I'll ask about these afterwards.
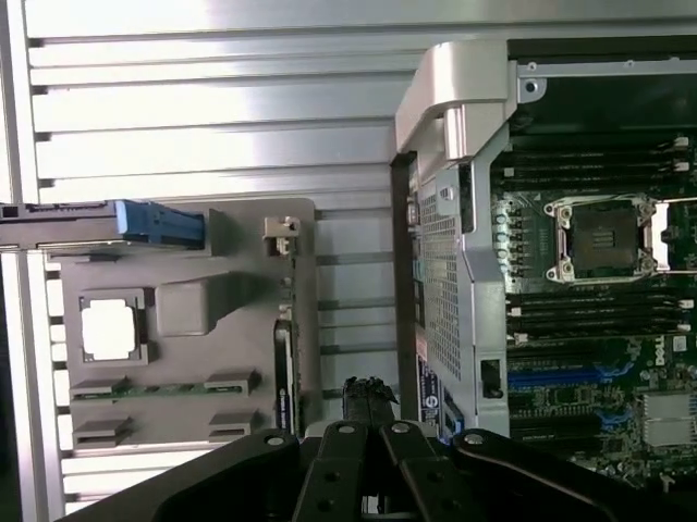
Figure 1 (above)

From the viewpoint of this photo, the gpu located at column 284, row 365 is 29.9 cm away.
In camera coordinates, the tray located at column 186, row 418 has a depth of 37.0 cm.
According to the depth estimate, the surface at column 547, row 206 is 36.3 cm from the camera.
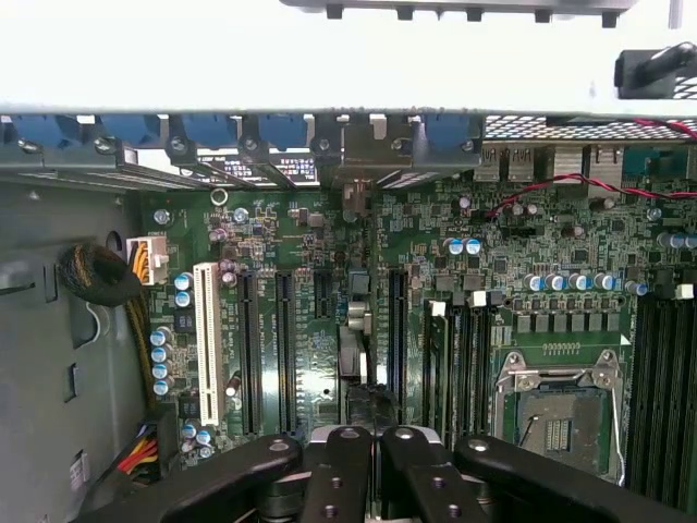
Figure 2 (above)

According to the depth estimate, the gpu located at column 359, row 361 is 17.3 cm from the camera.
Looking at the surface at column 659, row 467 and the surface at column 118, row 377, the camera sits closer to the surface at column 118, row 377.
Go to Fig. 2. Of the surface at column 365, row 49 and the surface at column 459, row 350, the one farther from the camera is the surface at column 459, row 350.
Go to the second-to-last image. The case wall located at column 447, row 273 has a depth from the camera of 26.0 cm.
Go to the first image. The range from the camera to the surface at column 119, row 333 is 35.3 cm.
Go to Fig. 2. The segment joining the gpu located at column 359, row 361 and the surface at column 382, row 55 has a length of 12.1 cm.
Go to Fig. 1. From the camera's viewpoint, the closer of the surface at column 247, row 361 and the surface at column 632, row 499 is the surface at column 632, row 499.
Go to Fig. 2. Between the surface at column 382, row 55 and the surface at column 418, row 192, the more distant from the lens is the surface at column 418, row 192.
